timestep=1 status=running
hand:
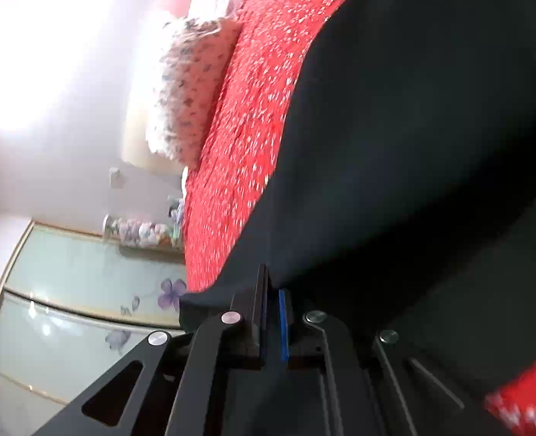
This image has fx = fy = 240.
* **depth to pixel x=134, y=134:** 1.54 metres
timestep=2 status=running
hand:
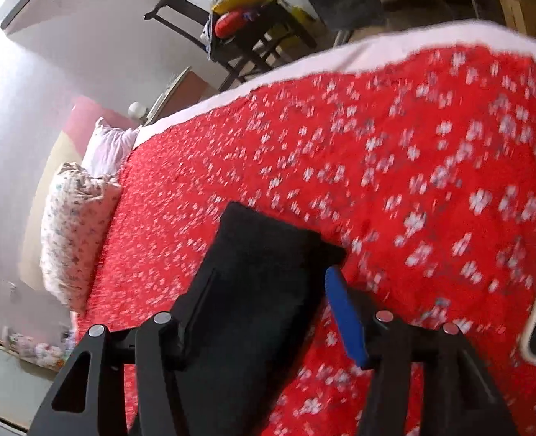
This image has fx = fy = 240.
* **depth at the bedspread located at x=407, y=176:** 0.14 metres
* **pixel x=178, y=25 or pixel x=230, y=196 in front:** Pixel x=230, y=196
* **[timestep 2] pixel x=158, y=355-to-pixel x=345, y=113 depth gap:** 0.15 metres
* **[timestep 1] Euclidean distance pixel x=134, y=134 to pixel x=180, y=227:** 0.85 metres
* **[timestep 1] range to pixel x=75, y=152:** 1.51 metres
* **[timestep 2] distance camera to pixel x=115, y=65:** 1.25 metres
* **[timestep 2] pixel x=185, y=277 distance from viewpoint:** 0.30 metres
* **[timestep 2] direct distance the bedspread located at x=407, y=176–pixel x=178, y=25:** 1.78 metres
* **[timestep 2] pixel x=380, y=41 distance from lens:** 0.21 metres
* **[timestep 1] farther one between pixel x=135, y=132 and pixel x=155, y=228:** Pixel x=155, y=228
